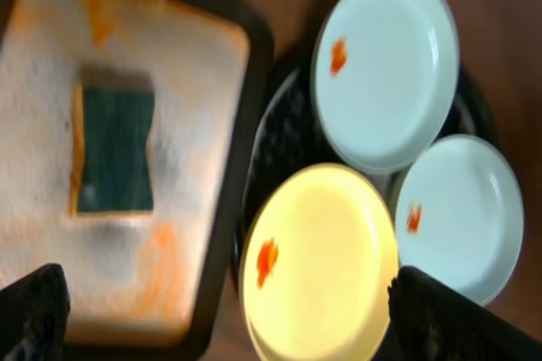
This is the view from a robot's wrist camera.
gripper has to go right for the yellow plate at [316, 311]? Yep.
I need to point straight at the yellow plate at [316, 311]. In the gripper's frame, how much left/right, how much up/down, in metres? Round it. You'd move 0.08 m to the right and 0.22 m down.
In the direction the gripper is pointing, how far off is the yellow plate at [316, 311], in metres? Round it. It's 0.18 m.
